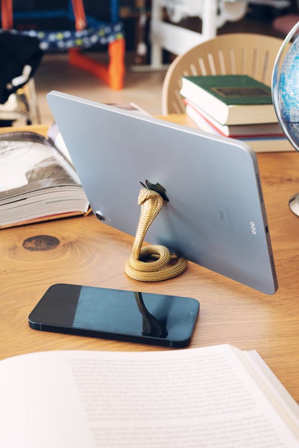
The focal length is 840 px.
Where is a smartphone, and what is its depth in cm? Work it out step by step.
Location: (116, 315)
Edges: (34, 307), (195, 322)
Apparent span = √((195 - 34)² + (322 - 307)²) = 162 px
Physical span ≈ 14.9 cm
Distance from the camera = focal length · physical span / apparent span = 840 · 14.9 / 162 = 77.3 cm
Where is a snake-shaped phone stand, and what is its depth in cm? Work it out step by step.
Location: (156, 253)
Edges: (146, 180), (153, 281)
Apparent span = √((153 - 146)² + (281 - 180)²) = 101 px
Physical span ≈ 10.1 cm
Distance from the camera = focal length · physical span / apparent span = 840 · 10.1 / 101 = 84.0 cm
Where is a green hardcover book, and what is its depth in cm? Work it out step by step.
Location: (231, 98)
Edges: (182, 85), (274, 110)
Apparent span = √((274 - 182)² + (110 - 85)²) = 95 px
Physical span ≈ 13.0 cm
Distance from the camera = focal length · physical span / apparent span = 840 · 13.0 / 95 = 114.9 cm
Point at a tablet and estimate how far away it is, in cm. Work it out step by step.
Location: (187, 178)
Edges: (47, 98), (273, 261)
Apparent span = √((273 - 47)² + (261 - 98)²) = 279 px
Physical span ≈ 26.7 cm
Distance from the camera = focal length · physical span / apparent span = 840 · 26.7 / 279 = 80.4 cm
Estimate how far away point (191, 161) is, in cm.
76.1
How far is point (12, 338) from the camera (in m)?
0.75
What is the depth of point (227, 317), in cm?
78.4
